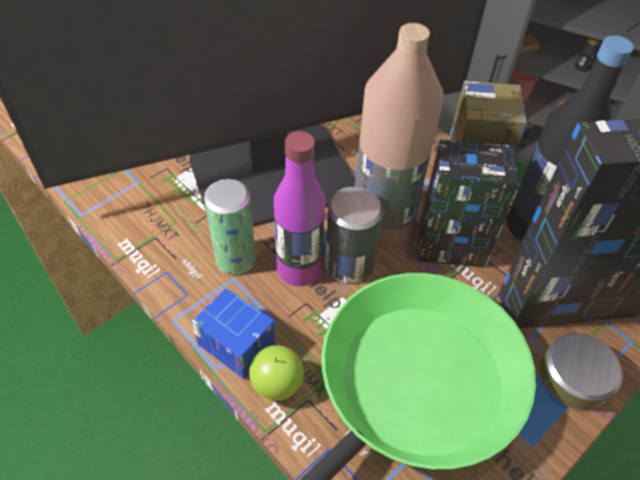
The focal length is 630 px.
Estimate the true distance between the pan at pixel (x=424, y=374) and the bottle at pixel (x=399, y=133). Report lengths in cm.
28.4 centimeters
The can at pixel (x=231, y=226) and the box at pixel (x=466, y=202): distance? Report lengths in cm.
28.0 centimeters
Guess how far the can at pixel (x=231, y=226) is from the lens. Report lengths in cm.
74.4 centimeters
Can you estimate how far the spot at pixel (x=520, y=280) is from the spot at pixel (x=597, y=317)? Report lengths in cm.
13.1 centimeters
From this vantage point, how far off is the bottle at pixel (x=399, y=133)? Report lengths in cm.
69.4 centimeters
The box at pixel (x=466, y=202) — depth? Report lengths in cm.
74.6 centimeters
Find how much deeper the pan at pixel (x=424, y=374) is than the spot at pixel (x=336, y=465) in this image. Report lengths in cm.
11.3 centimeters
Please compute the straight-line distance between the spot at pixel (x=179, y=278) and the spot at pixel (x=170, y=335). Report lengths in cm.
8.2 centimeters
